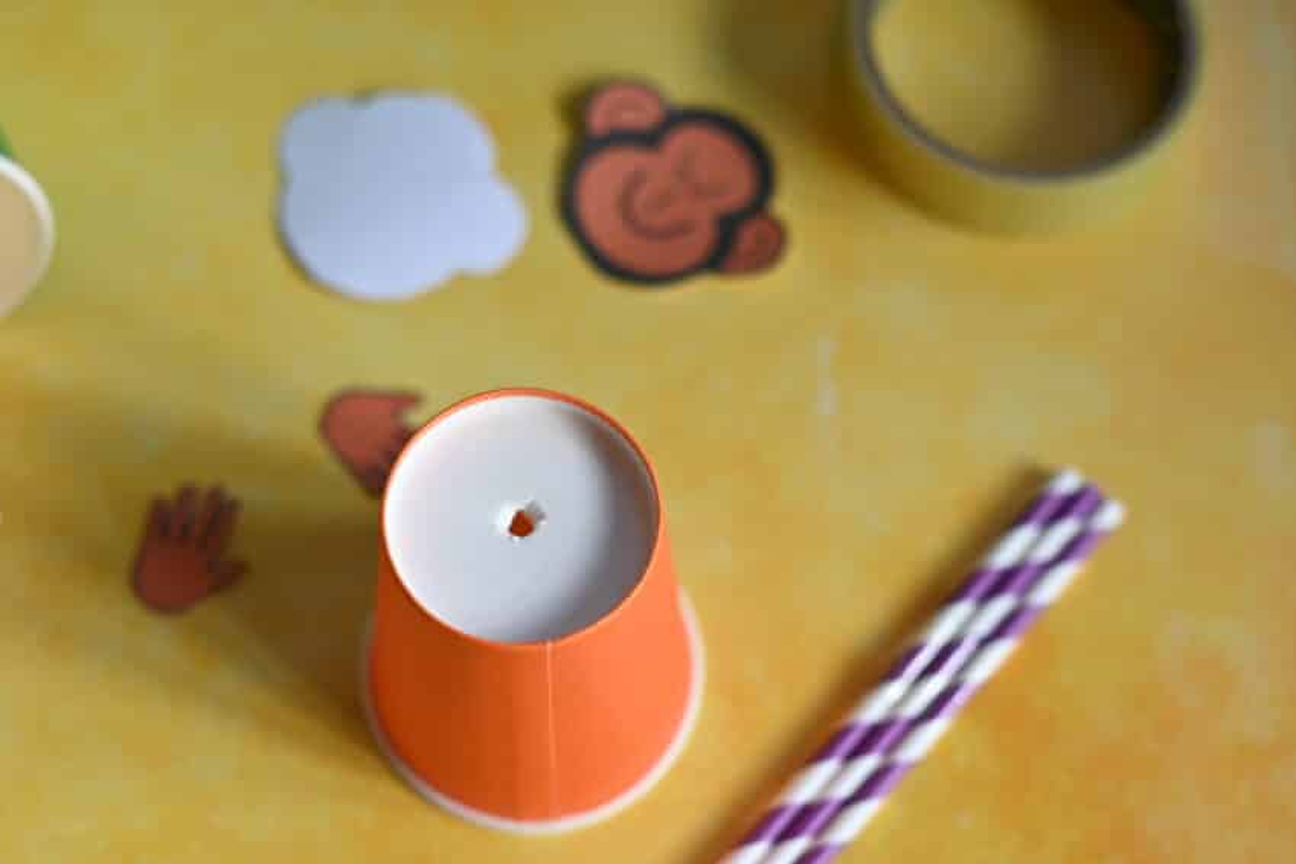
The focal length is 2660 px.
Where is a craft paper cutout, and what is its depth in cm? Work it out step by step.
Position in the image: (395, 194)
Opposite edges: (282, 172), (523, 221)
Size in the image = √((523 - 282)² + (221 - 172)²) = 246 px
Actual size ≈ 6.1 cm
Depth = focal length · actual size / size in the image = 2660 · 6.1 / 246 = 66.0 cm
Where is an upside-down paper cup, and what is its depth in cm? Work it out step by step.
Position in the image: (528, 614)
Opposite edges: (513, 390), (546, 831)
Size in the image = √((546 - 513)² + (831 - 390)²) = 442 px
Actual size ≈ 9.2 cm
Depth = focal length · actual size / size in the image = 2660 · 9.2 / 442 = 55.4 cm
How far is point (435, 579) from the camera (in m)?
0.544
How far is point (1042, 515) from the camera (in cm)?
61.9
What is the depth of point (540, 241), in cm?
65.7
